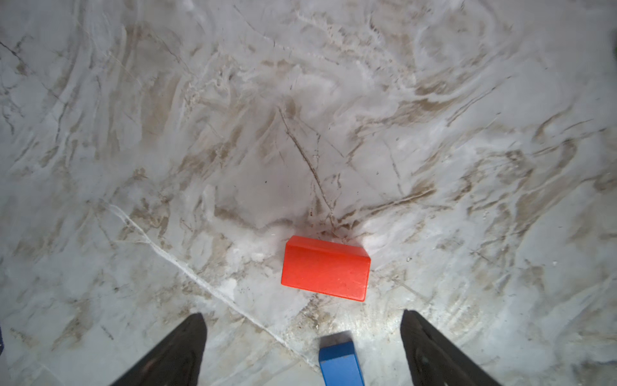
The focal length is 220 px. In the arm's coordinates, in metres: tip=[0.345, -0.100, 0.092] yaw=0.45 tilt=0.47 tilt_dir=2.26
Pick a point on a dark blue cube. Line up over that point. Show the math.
Dark blue cube: pixel (340, 363)
Going straight down, the gripper lands at: (312, 278)
Error right in the picture: about 0.021 m
Error up in the picture: about -0.067 m
Picture right, in the arm's axes = (cos(yaw), sin(yaw)) = (cos(0.45), sin(0.45)) = (0.900, 0.435)
Picture up, in the arm's axes = (-sin(yaw), cos(yaw)) = (-0.435, 0.900)
Move = error right * picture right + error up * picture up = 0.021 * (0.900, 0.435) + (-0.067) * (-0.435, 0.900) = (0.048, -0.051) m
Target = tip + move = (0.345, -0.100) + (0.048, -0.051) = (0.393, -0.151) m
Length of the move = sqrt(0.048^2 + (-0.051)^2) = 0.070 m
Already lined up (within 0.02 m)? 0.070 >= 0.02, so no
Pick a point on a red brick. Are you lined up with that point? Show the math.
Red brick: pixel (326, 268)
Going straight down, the gripper lands at: (312, 278)
Error right in the picture: about 0.010 m
Error up in the picture: about 0.006 m
Picture right, in the arm's axes = (cos(yaw), sin(yaw)) = (cos(0.45), sin(0.45)) = (0.900, 0.435)
Picture up, in the arm's axes = (-sin(yaw), cos(yaw)) = (-0.435, 0.900)
Move = error right * picture right + error up * picture up = 0.010 * (0.900, 0.435) + 0.006 * (-0.435, 0.900) = (0.006, 0.010) m
Target = tip + move = (0.345, -0.100) + (0.006, 0.010) = (0.351, -0.090) m
Length of the move = sqrt(0.006^2 + 0.010^2) = 0.012 m
Lined up (within 0.02 m)? 0.012 < 0.02, so yes
